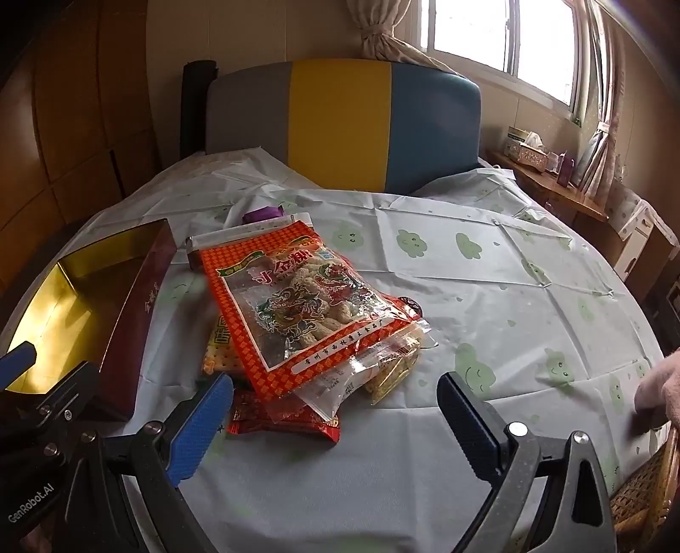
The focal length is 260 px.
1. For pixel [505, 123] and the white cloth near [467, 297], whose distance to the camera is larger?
pixel [505, 123]
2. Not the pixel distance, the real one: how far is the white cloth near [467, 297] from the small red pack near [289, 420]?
24.3 cm
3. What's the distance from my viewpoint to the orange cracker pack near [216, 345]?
20.2 cm
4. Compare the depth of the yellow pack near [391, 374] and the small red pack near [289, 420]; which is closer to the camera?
the small red pack
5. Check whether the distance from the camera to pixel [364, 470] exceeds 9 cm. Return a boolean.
true
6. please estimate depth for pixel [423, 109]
74.7 cm
